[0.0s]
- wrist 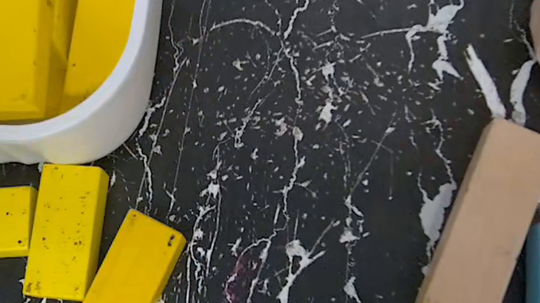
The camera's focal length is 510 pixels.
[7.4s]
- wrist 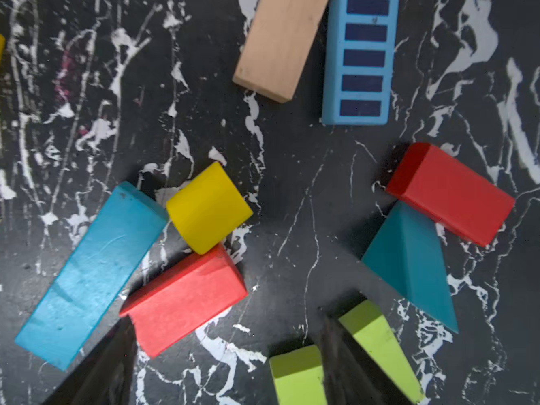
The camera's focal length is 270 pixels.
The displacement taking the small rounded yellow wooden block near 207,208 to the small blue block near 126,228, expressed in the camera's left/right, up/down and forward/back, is 3.9 cm to the left, 1.0 cm down and 0.9 cm forward.
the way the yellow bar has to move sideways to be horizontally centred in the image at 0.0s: right.
